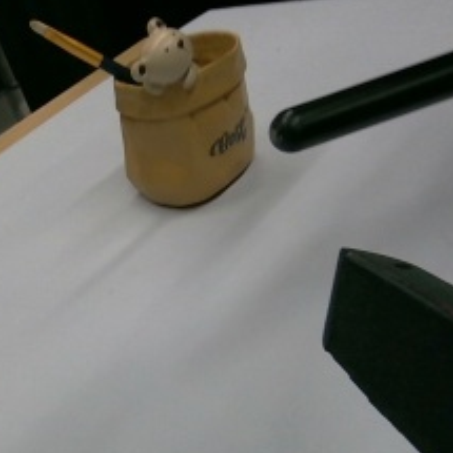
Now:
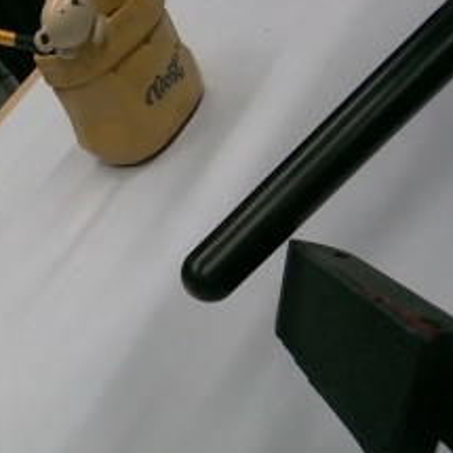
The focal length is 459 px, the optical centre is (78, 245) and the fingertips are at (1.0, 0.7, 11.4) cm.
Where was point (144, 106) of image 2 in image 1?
[206, 156]
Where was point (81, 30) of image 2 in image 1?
[176, 71]
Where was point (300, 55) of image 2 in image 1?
[351, 149]
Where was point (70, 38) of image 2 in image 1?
[164, 76]
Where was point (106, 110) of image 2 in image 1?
[171, 150]
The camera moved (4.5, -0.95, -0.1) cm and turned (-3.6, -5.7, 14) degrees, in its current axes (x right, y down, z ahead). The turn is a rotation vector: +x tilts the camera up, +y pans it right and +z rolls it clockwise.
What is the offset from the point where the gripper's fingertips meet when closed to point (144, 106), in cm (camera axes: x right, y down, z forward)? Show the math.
Match in image 1: (206, 156)
Lens distortion: small
Without the rotation = (206, 156) rotated by (3.6, 5.7, -14) degrees = (228, 87)
Shift in x = 228 - 144 = 84 px
Pixels from centre = 228 - 78 = 150 px
Depth = (focal length * move right - pixels from centre * move ahead) / shift = (459 * 4.5 - 150 * (-0.1)) / 84 = (2065.5 - (-15)) / 84 = 2080.5 / 84 = 24.8 cm
Right of the camera = (x - centre x) * depth / focal length = (144 - 78) * 24.8 / 459 = 3.6 cm
Down from the camera = (y - centre y) * depth / focal length = (106 - 245) * 24.8 / 459 = -7.5 cm
From the fingertips = (right, down, depth) - fingertips = (3.6, -7.5, 24.8) - (1.0, 0.7, 11.4) = (2.6, -8.2, 13.4) cm
Between the fingers? no
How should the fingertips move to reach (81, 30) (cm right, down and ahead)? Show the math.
Match in image 1: (176, 71)
Lens distortion: small
Without the rotation = (176, 71) rotated by (3.6, 5.7, -14) degrees = (176, 8)
Shift in x = 176 - 81 = 95 px
Pixels from centre = 176 - 78 = 98 px
Depth = (focal length * move right - pixels from centre * move ahead) / shift = (459 * 4.5 - 98 * (-0.1)) / 95 = (2065.5 - (-9.8)) / 95 = 2075.3 / 95 = 21.8 cm
Right of the camera = (x - centre x) * depth / focal length = (81 - 78) * 21.8 / 459 = 0.1 cm
Down from the camera = (y - centre y) * depth / focal length = (30 - 245) * 21.8 / 459 = -10.2 cm
From the fingertips = (right, down, depth) - fingertips = (0.1, -10.2, 21.8) - (1.0, 0.7, 11.4) = (-0.9, -10.9, 10.4) cm
Between the fingers? no
